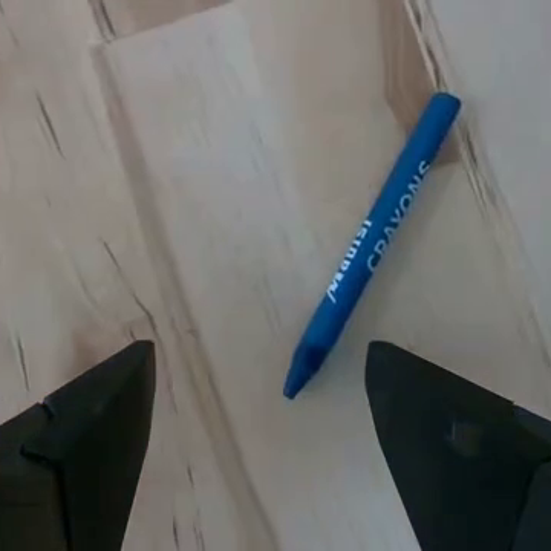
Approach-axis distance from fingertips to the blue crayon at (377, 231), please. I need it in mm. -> About 25 mm
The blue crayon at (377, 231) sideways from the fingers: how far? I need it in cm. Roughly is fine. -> 3 cm to the right
